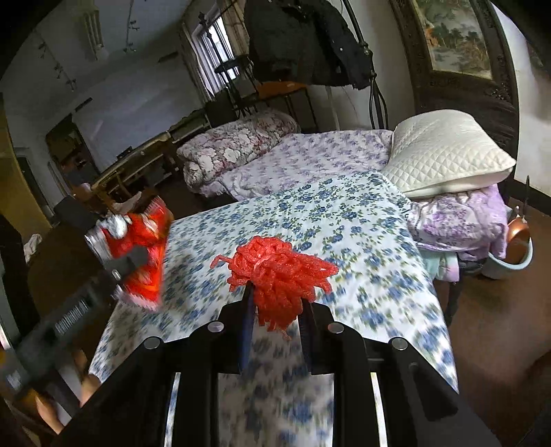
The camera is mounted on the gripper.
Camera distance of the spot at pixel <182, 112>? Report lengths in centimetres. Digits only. 265.8
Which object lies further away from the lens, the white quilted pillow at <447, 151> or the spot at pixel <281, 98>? spot at pixel <281, 98>
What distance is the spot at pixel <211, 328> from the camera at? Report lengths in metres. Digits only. 0.078
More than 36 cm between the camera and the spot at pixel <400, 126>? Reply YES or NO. YES
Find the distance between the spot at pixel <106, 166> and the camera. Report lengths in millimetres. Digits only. 2253
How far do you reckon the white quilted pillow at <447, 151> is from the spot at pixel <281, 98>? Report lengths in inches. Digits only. 65.1
